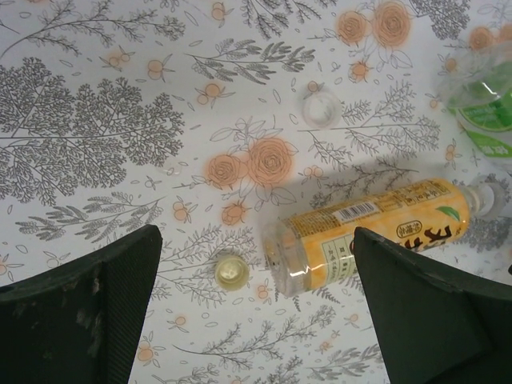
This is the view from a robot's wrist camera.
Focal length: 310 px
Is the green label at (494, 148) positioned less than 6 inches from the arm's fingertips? nope
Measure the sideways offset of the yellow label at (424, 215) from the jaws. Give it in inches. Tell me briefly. Around 5.5 inches to the right.
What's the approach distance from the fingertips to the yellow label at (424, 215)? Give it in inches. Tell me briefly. The yellow label at (424, 215) is 2.8 inches ahead.
